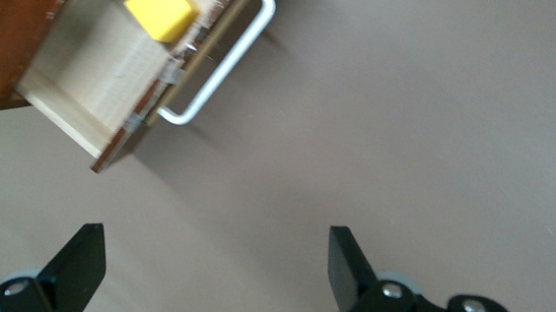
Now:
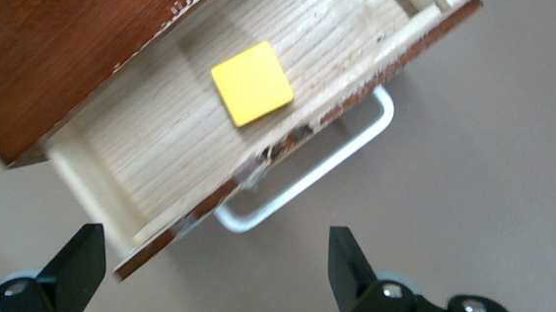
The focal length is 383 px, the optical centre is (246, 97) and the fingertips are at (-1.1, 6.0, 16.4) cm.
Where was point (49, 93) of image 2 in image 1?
[10, 46]
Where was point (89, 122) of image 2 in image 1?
[57, 74]
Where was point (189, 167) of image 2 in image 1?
[138, 88]
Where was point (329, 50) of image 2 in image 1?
out of view
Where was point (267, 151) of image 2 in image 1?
[181, 54]
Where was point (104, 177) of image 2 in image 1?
[78, 112]
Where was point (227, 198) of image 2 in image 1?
[155, 93]
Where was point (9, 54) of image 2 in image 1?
out of view
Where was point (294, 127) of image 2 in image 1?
[195, 30]
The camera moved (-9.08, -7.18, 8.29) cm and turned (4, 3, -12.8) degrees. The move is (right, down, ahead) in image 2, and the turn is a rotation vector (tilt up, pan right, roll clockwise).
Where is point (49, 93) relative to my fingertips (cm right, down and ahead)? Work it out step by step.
Same point in image 1: (10, 46)
Lens distortion: small
With the camera's turn undone = (10, 46) rotated by (-4, -3, 12.8) degrees = (-1, 17)
Disparity in y = 17 - 93 = -76 px
Pixels from centre = 17 - 97 = -80 px
Depth = (focal length * move down - pixels from centre * move ahead) / disparity = (383 * (-7.18) - (-80) * 8.29) / (-76) = (-2749.94 - (-663.2)) / (-76) = -2086.74 / (-76) = 27.5 cm
Right of the camera = (x - centre x) * depth / focal length = (49 - 246) * 27.5 / 383 = -14.1 cm
Down from the camera = (y - centre y) * depth / focal length = (93 - 97) * 27.5 / 383 = -0.3 cm
From the fingertips = (right, down, depth) - fingertips = (-14.1, -0.3, 27.5) - (-1.1, 6.0, 16.4) = (-13.0, -6.3, 11.1) cm
Would the fingertips close on that exact spot? no
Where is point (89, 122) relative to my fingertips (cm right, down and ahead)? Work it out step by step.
Same point in image 1: (57, 74)
Lens distortion: small
With the camera's turn undone = (57, 74) rotated by (-4, -3, 12.8) degrees = (40, 56)
Disparity in y = 56 - 122 = -66 px
Pixels from centre = 56 - 97 = -41 px
Depth = (focal length * move down - pixels from centre * move ahead) / disparity = (383 * (-7.18) - (-41) * 8.29) / (-66) = (-2749.94 - (-339.89)) / (-66) = -2410.05 / (-66) = 36.5 cm
Right of the camera = (x - centre x) * depth / focal length = (89 - 246) * 36.5 / 383 = -15.0 cm
Down from the camera = (y - centre y) * depth / focal length = (122 - 97) * 36.5 / 383 = 2.4 cm
From the fingertips = (right, down, depth) - fingertips = (-15.0, 2.4, 36.5) - (-1.1, 6.0, 16.4) = (-13.9, -3.6, 20.1) cm
Would the fingertips close on that exact spot? no
